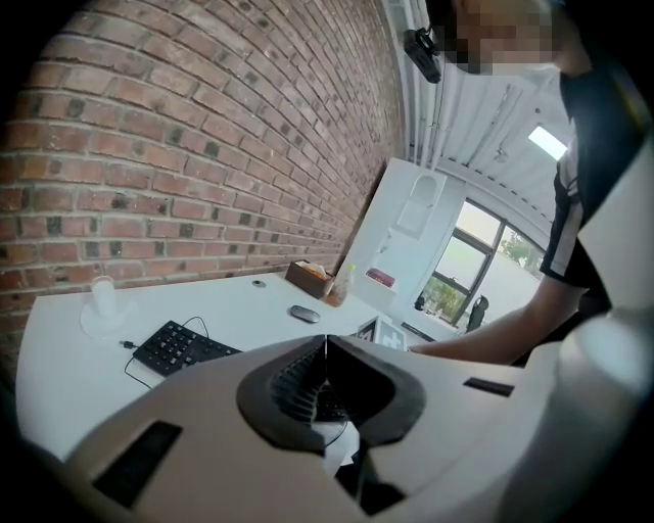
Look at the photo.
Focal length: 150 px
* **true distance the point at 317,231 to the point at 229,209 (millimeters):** 596
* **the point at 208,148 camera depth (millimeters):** 293
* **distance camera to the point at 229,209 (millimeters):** 441
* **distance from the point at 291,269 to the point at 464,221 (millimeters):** 3106
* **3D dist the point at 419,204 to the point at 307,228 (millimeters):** 1067
